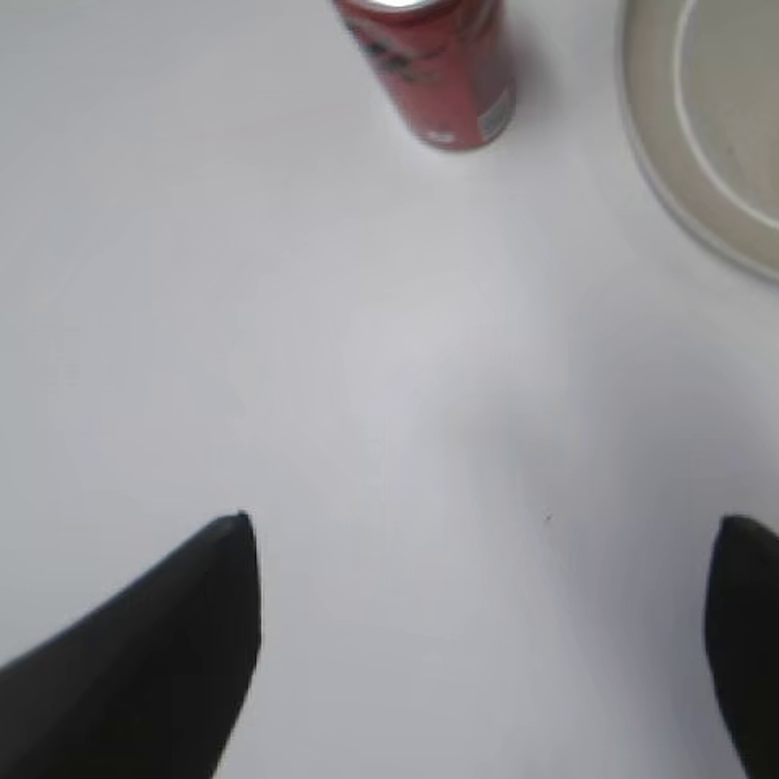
Q1. How far is it from the fingertips to the plate at x=659, y=132? Measure in inches. Roughly is fine. Reply in plain English.
A1. The distance separating the plate at x=659, y=132 from the fingertips is 11 inches.

